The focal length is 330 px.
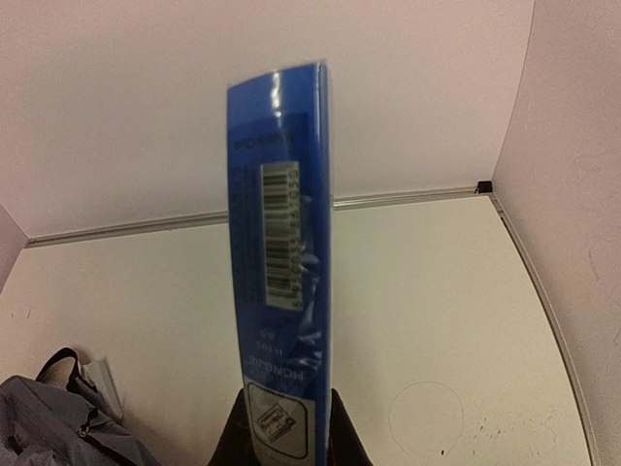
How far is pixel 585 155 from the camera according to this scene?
0.333m

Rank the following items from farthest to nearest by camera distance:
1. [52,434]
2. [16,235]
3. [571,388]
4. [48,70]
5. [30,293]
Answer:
[16,235], [30,293], [48,70], [571,388], [52,434]

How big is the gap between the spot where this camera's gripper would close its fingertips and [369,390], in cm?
34.3

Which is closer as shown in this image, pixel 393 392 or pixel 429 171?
pixel 393 392

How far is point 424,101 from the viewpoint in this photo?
19.49 inches

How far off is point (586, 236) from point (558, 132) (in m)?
0.158

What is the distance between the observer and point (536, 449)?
0.292 metres

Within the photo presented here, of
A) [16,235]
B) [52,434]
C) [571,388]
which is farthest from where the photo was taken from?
[16,235]

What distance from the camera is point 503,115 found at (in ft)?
1.657

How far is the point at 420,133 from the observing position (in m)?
0.542

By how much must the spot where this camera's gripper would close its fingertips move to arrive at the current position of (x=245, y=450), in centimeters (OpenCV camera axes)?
(-1.5, -0.3, -3.1)

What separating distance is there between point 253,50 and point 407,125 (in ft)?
0.913

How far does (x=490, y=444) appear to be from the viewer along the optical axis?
31.4 centimetres

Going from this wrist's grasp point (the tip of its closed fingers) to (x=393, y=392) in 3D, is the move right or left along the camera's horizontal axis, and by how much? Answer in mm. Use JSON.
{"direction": "right", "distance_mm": 113}

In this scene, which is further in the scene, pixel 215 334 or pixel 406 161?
pixel 406 161

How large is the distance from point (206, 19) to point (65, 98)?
290 millimetres

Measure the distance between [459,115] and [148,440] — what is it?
2.294 feet

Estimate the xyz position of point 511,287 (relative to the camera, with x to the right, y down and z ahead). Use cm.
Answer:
(32.9, 8.6, 45.4)

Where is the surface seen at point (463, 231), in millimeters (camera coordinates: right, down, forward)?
(280, -3, 541)

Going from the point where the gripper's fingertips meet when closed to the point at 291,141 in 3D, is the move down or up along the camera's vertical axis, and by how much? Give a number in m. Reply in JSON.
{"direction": "up", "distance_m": 0.065}

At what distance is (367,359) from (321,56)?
1.410 feet

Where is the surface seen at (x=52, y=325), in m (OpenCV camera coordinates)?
(-0.478, 0.176, 0.499)

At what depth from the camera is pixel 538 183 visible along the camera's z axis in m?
0.460

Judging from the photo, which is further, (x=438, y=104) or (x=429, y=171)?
(x=429, y=171)

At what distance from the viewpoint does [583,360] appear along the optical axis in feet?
1.103

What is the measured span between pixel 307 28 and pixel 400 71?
0.511 ft

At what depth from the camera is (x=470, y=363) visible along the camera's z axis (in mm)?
391
